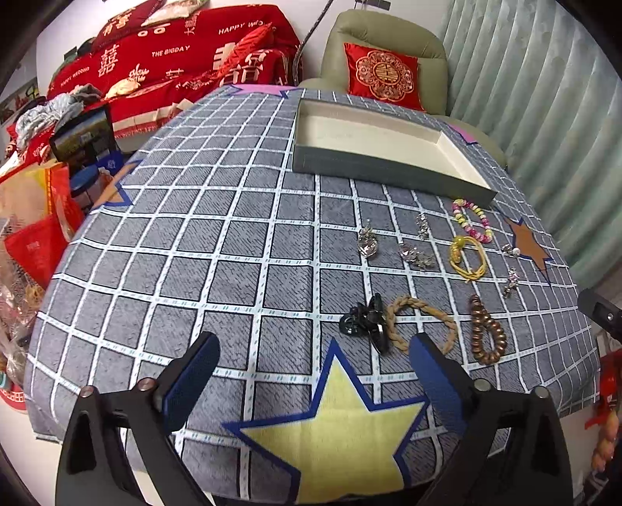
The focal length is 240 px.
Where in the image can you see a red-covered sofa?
(163, 58)

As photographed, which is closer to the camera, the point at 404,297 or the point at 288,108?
the point at 404,297

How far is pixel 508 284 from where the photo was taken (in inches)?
8.02

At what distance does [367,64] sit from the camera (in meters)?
0.85

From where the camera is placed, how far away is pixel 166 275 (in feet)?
0.52

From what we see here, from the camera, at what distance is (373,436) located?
0.378 feet

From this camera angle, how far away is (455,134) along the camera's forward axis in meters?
0.52

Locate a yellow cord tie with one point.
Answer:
[469,257]

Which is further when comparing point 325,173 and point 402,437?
point 325,173

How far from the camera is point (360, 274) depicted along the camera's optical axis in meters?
0.18

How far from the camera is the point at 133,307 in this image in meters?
0.14

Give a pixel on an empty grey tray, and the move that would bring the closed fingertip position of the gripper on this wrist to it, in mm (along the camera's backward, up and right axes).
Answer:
(350,166), offset (-113, 144, 40)

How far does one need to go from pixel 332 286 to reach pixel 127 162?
31.8 centimetres

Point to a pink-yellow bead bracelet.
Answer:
(472, 220)

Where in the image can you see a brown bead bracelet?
(488,335)

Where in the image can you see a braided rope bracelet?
[422,323]

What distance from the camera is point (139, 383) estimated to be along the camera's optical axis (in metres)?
0.06

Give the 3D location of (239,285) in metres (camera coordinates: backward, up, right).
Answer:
(-0.165, -0.013, -0.053)

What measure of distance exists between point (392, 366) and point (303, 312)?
0.07m

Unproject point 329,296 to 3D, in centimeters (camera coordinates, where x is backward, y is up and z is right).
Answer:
(-17.1, -2.1, 1.2)

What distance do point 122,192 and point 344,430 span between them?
31.3cm

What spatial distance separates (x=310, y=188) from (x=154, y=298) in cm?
17.7

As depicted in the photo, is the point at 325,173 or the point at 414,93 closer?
the point at 325,173
